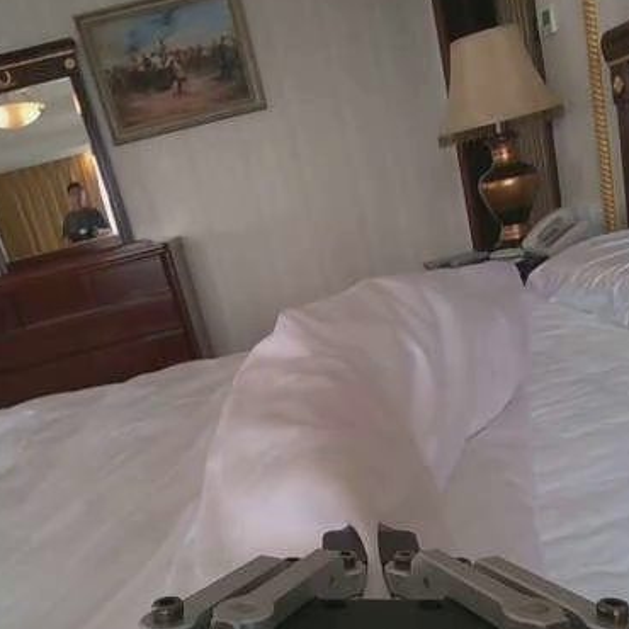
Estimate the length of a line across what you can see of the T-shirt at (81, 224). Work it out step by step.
Physical size ≈ 20.7 cm
Edge pixels: (64, 228), (104, 220)
Size in pixels = √((104 − 64)² + (228 − 220)²) = 41 px
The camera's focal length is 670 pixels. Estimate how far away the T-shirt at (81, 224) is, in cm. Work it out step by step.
Distance from the camera = focal length × physical size / size in pixels = 670 × 20.7 / 41 = 338.3 cm
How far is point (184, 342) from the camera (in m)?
3.184
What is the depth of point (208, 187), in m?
3.435
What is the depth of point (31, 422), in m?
1.493
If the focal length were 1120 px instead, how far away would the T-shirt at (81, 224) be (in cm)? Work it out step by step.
Distance from the camera = focal length × physical size / size in pixels = 1120 × 20.7 / 41 = 565.5 cm
